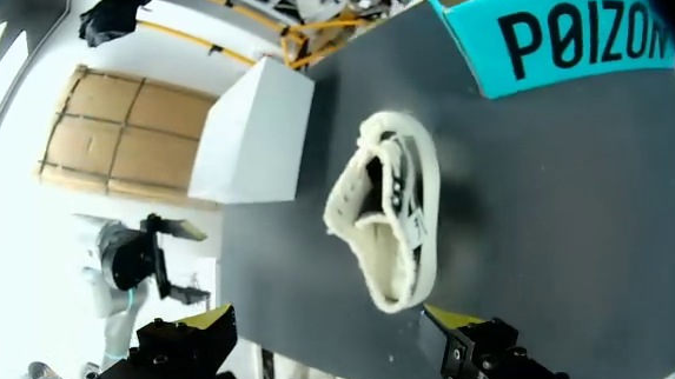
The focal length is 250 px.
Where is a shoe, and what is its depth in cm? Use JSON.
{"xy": [377, 214], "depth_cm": 26.4}
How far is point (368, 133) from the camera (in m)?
0.289
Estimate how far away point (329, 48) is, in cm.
167.6
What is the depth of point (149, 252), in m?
0.301
